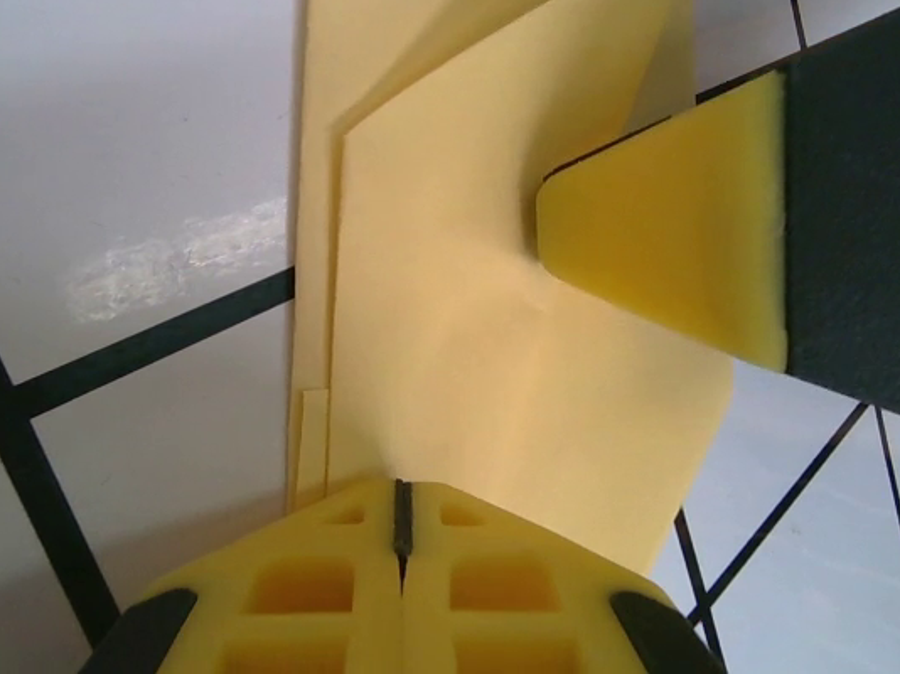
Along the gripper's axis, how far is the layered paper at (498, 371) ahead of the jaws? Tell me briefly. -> The layered paper at (498, 371): 0.019 m.
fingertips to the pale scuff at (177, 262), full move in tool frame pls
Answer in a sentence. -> Head 0.028 m left, 0.038 m up and 0.004 m forward.
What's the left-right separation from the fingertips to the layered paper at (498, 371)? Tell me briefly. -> Something like 0.015 m right.
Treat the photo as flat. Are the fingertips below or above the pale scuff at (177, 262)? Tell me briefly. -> The fingertips appear below the pale scuff at (177, 262) in the photo.
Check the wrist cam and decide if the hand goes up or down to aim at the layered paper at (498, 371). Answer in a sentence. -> Nudge it up.
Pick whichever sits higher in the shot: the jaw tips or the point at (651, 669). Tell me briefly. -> The jaw tips are higher in the shot.
